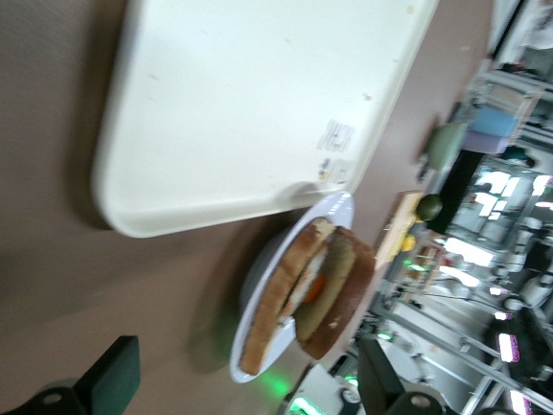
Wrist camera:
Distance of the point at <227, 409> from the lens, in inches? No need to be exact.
19 inches.
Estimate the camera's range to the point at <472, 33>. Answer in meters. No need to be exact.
0.78 meters.
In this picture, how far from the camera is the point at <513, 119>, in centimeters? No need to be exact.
110 centimeters.
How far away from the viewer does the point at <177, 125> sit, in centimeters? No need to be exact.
19 centimeters.
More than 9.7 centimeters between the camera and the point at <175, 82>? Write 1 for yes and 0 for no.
1
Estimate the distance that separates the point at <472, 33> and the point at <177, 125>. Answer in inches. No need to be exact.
32 inches.
